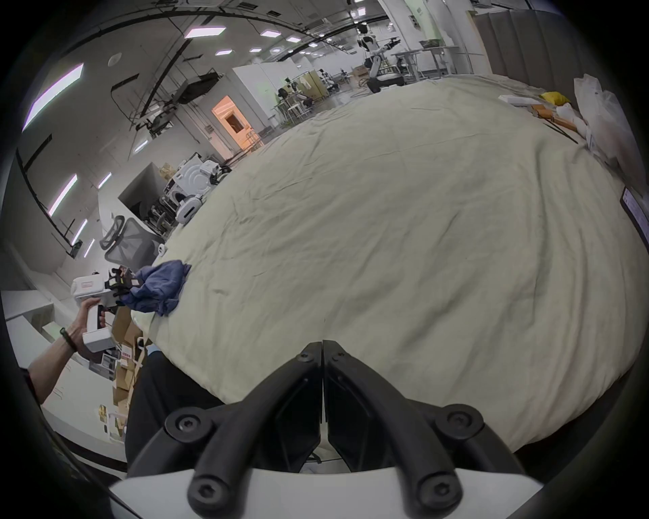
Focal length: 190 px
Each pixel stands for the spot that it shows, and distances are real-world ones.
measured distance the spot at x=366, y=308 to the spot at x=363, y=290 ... 0.018 m
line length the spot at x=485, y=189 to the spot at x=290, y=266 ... 0.245 m
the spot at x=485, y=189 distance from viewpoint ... 0.153 m
